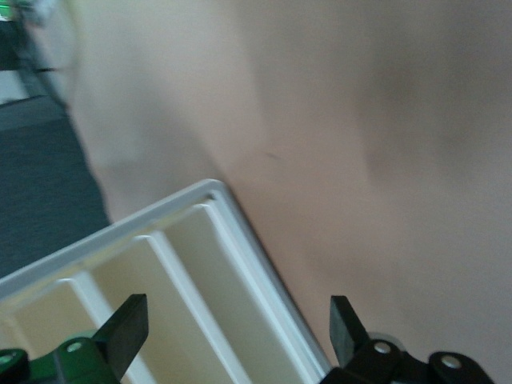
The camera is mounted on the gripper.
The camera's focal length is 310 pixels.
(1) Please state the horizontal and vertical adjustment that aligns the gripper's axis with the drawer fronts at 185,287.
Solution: left by 5.6 cm; down by 3.1 cm
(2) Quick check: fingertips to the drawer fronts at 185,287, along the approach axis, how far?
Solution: 11.2 cm
